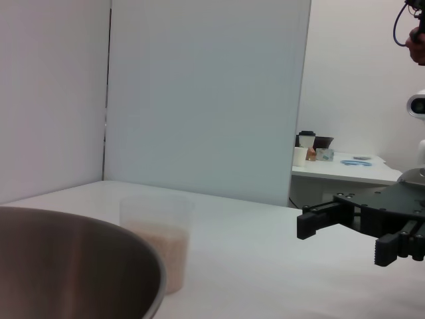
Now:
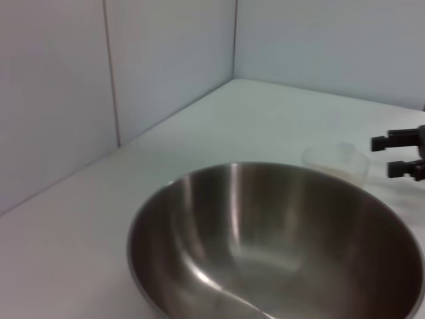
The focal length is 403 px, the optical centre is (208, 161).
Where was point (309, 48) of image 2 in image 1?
[177, 148]
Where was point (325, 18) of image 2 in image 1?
[189, 120]
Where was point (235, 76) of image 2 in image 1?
[104, 179]
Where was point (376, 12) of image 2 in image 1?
[233, 115]
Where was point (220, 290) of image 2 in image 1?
out of view
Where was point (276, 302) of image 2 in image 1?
out of view
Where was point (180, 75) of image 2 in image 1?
[27, 158]
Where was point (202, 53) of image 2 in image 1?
[61, 143]
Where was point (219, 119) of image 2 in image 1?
[68, 207]
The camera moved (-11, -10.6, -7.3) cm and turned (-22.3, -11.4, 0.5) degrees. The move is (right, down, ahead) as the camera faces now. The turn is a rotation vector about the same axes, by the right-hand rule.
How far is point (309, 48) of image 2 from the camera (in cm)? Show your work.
In image 1: (177, 148)
Lens distortion: small
With the camera's turn undone = (177, 148) rotated by (22.3, 11.4, -0.5) degrees = (259, -21)
Shift in y = -21 - 48 = -69 px
Pixels from centre = -21 - 161 = -182 px
Depth = (focal length * move down - pixels from centre * move ahead) / shift = (403 * (-10.6) - (-182) * (-7.3)) / (-69) = (-4271.8 - 1328.6) / (-69) = -5600.4 / (-69) = 81.2 cm
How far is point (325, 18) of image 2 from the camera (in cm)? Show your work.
In image 1: (189, 120)
Lens distortion: small
With the camera's turn undone = (189, 120) rotated by (22.3, 11.4, -0.5) degrees = (272, -57)
Shift in y = -57 - 18 = -75 px
Pixels from centre = -57 - 161 = -218 px
Depth = (focal length * move down - pixels from centre * move ahead) / shift = (403 * (-10.6) - (-218) * (-7.3)) / (-75) = (-4271.8 - 1591.4) / (-75) = -5863.2 / (-75) = 78.2 cm
